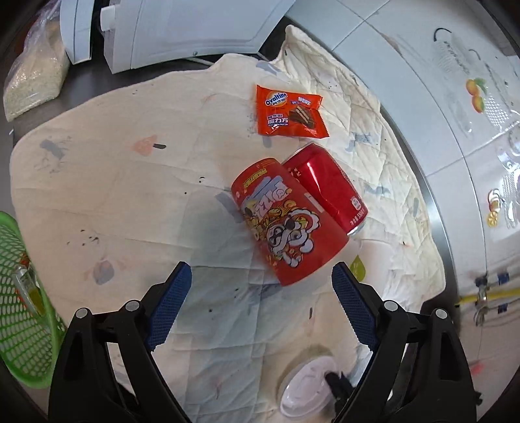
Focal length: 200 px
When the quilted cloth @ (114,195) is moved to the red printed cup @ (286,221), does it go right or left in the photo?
Right
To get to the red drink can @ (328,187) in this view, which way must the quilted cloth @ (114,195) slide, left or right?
Right
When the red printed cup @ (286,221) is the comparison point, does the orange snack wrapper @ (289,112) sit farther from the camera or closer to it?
Farther
